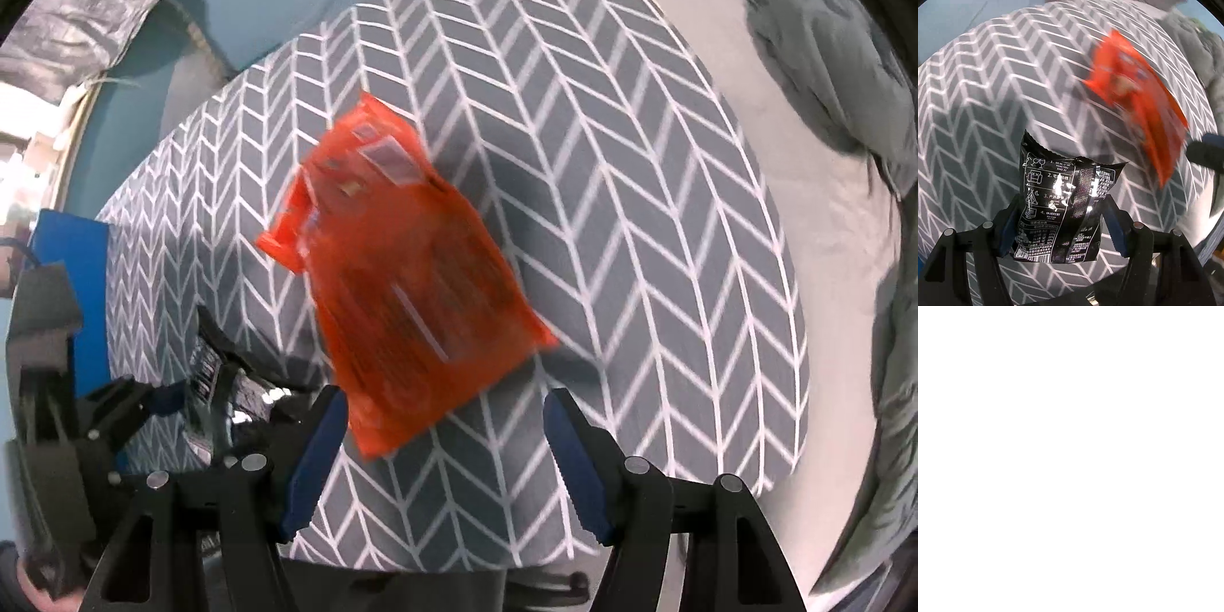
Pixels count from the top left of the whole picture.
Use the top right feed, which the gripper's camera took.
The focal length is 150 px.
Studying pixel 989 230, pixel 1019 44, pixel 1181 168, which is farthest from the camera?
pixel 1181 168

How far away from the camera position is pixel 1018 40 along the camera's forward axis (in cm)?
15.0

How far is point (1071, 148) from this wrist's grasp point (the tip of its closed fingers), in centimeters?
5.0

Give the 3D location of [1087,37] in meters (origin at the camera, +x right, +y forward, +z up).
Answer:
(0.027, 0.163, 0.172)

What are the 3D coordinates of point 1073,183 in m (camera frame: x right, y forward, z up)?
(0.001, 0.090, -0.019)

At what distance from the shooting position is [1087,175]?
0.094 m

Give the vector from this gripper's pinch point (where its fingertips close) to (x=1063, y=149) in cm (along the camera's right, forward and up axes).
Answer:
(0.0, 2.1, 4.3)

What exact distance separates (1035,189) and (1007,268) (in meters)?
0.146

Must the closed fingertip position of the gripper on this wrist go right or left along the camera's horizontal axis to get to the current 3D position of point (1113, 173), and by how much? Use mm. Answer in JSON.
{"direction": "right", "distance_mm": 40}

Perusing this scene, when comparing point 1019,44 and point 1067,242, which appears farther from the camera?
point 1019,44

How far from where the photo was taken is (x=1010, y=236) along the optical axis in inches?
2.81

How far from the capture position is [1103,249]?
0.478 ft

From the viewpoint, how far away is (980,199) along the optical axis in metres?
0.134

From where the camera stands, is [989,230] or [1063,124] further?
[1063,124]

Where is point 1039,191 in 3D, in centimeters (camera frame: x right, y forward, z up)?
(-1.9, 8.6, -2.4)

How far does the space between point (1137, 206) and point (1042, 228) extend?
0.132m

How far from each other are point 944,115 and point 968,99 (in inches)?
1.71

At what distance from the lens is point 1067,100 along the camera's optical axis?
0.153m

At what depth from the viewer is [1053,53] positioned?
15.5 centimetres

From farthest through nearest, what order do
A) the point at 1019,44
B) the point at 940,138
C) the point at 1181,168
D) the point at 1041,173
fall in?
the point at 1181,168
the point at 1019,44
the point at 940,138
the point at 1041,173

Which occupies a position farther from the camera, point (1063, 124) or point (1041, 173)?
point (1063, 124)

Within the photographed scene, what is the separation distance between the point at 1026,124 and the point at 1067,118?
44 millimetres

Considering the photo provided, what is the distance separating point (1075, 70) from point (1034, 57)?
56 mm

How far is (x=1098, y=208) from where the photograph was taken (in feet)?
0.324

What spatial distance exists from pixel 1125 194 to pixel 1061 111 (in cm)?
12.3

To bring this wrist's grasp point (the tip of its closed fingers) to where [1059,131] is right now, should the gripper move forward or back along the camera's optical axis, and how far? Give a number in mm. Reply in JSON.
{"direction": "forward", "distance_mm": 21}

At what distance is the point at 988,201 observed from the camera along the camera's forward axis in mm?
135
